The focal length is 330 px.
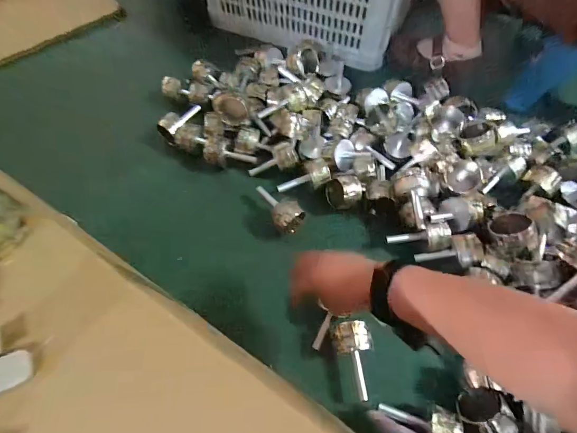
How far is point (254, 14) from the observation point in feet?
2.911

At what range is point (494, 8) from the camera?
0.716 meters

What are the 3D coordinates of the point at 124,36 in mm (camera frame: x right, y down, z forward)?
(-554, -607, 1105)

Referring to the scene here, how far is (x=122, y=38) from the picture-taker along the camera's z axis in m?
1.104

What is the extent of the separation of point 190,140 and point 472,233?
571 millimetres

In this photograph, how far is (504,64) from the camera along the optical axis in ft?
2.505

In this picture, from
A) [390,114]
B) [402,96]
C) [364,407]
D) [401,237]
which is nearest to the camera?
[364,407]

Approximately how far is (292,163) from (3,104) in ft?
2.618

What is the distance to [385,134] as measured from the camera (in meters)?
0.683

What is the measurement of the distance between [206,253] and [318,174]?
0.930 ft

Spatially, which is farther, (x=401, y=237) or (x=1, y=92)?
(x=1, y=92)

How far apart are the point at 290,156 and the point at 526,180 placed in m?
0.464

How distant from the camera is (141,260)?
2.169 feet

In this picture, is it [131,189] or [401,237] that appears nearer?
[401,237]

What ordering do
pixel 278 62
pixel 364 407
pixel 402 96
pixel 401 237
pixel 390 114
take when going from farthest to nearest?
pixel 278 62 → pixel 402 96 → pixel 390 114 → pixel 401 237 → pixel 364 407

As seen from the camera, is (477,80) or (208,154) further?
(477,80)

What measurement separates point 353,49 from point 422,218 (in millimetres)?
513

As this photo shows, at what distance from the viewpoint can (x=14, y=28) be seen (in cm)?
131.4

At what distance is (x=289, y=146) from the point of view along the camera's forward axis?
659mm

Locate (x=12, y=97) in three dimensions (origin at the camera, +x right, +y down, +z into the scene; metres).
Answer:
(-0.736, -0.318, 0.873)

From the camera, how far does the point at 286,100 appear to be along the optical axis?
27.81 inches

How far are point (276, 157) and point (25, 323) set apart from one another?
0.499 meters

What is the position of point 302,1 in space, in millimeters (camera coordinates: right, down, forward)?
(34, -527, 803)
